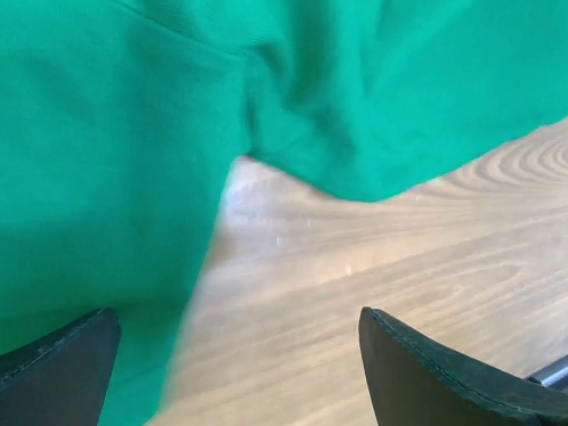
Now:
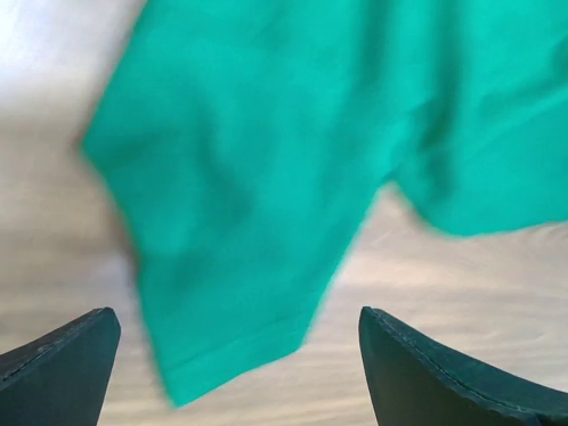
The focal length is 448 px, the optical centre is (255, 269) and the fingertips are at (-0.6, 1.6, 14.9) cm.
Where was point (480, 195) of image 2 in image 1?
[402, 140]
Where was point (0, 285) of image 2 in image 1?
out of view
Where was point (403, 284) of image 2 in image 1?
[328, 278]
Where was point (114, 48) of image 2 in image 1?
out of view
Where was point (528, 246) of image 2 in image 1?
[484, 179]
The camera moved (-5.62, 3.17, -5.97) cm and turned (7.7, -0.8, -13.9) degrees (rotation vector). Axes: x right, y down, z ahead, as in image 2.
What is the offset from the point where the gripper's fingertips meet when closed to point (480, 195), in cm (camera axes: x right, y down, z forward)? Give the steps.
Match in image 1: (402, 140)
Lens distortion: small
Without the rotation = (402, 140) rotated by (-7.7, 0.8, 13.9) degrees = (424, 241)
Shift in x = 424 − 480 = -56 px
Pixels from centre = 424 − 255 = 169 px
Depth = (focal length × move right − pixels from centre × move ahead) / shift = (448 × (-5.62) − 169 × (-5.97)) / (-56) = (-2517.76 − (-1008.93)) / (-56) = -1508.83 / (-56) = 26.9 cm
Right of the camera = (x − centre x) × depth / focal length = (480 − 255) × 26.9 / 448 = 13.5 cm
Down from the camera = (y − centre y) × depth / focal length = (195 − 269) × 26.9 / 448 = -4.4 cm
Offset = (right, down, depth) − fingertips = (13.5, -4.4, 26.9) − (-0.6, 1.6, 14.9) = (14.1, -6.0, 12.0) cm
Between the fingers? no
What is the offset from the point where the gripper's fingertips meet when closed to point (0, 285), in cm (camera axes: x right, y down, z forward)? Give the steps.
Match in image 1: out of view, so can't triangulate
Estimated depth ≈ 17.3 cm
Right of the camera ≈ -10.0 cm
Down from the camera ≈ 0.6 cm
Offset = (right, down, depth) − fingertips = (-10.0, 0.6, 17.3) − (-0.6, 1.6, 14.9) = (-9.4, -1.0, 2.4) cm
Between the fingers? no
